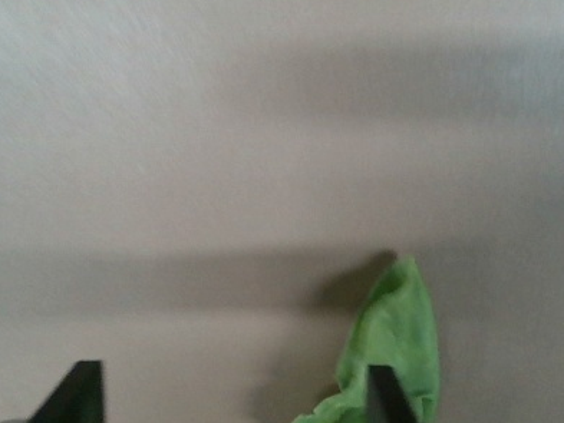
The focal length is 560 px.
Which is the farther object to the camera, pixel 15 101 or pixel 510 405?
pixel 510 405

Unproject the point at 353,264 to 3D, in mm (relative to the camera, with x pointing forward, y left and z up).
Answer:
(244, -31, -23)

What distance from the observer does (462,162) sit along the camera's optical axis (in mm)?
233

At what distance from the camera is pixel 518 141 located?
23.1 cm

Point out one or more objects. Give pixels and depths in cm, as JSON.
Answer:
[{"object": "lettuce", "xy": [403, 327], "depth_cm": 21.4}]

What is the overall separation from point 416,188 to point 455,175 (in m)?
0.017

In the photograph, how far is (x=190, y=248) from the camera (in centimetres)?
24.1

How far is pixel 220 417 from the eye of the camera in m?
0.263

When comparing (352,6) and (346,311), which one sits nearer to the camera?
(352,6)

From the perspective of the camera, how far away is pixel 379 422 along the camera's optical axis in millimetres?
138

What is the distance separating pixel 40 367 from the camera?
0.255 metres

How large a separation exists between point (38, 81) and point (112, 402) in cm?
14.9

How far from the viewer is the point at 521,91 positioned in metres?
0.226

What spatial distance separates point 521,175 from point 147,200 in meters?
0.159

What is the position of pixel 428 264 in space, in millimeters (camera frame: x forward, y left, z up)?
(245, -64, -23)

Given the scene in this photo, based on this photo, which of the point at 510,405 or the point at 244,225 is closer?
the point at 244,225

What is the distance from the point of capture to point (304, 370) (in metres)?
0.257

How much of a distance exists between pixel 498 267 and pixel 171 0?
17.8 centimetres
